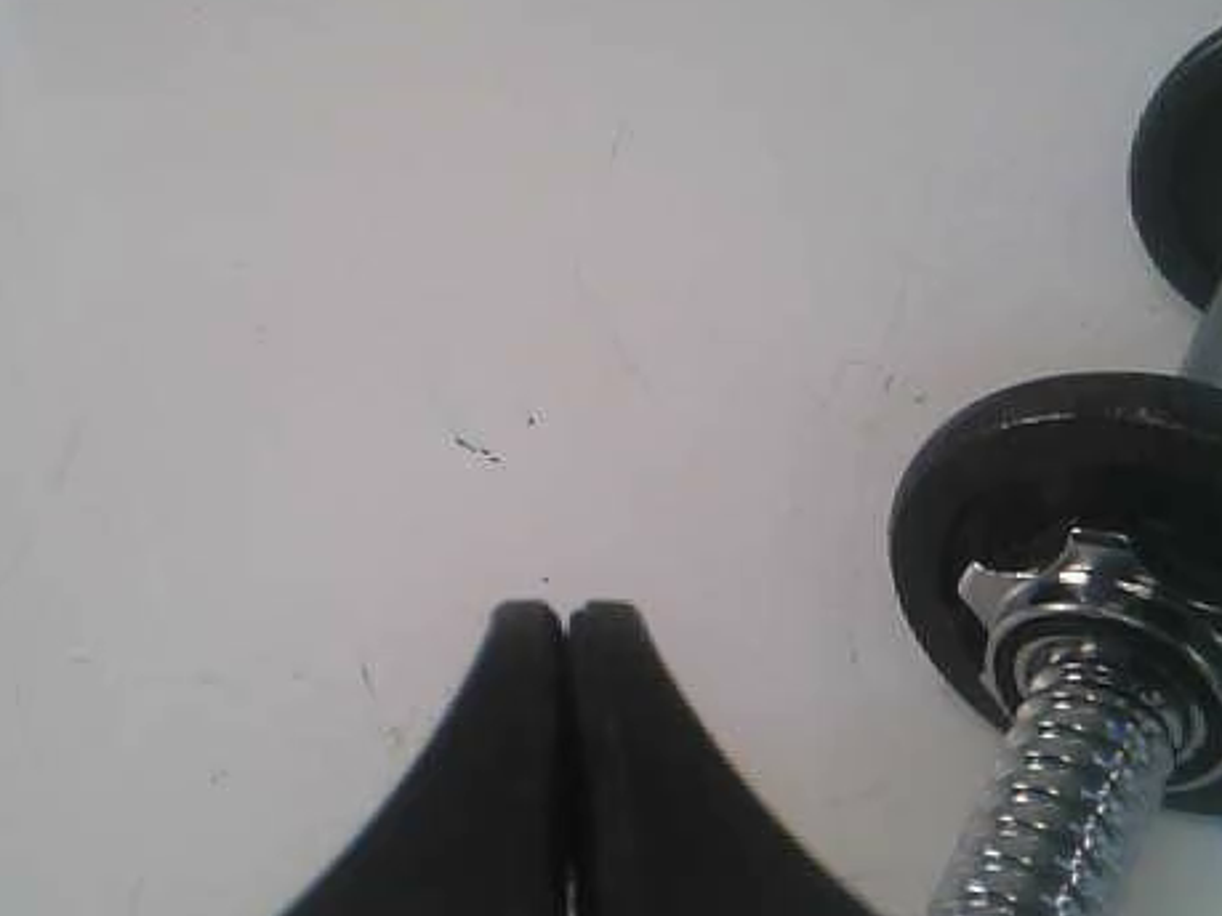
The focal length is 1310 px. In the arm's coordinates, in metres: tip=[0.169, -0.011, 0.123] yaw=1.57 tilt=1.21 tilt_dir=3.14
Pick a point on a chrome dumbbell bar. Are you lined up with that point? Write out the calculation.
Chrome dumbbell bar: pixel (1079, 818)
Spot straight below the gripper: below the image
Offset right in the image ≈ 0.074 m
Offset up in the image ≈ 0.027 m
Image right, in the arm's axes = (cos(yaw), sin(yaw)) = (cos(1.57), sin(1.57)) = (0.001, 1.000)
Image up, in the arm's axes = (-sin(yaw), cos(yaw)) = (-1.000, 0.001)
Move = offset right * image right + offset up * image up = 0.074 * (0.001, 1.000) + 0.027 * (-1.000, 0.001) = (-0.027, 0.074) m
New position = tip + move = (0.169, -0.011) + (-0.027, 0.074) = (0.142, 0.063) m
Distance to move = sqrt((-0.027)^2 + 0.074^2) = 0.079 m
Lined up (within 0.02 m)? 0.079 >= 0.02, so no
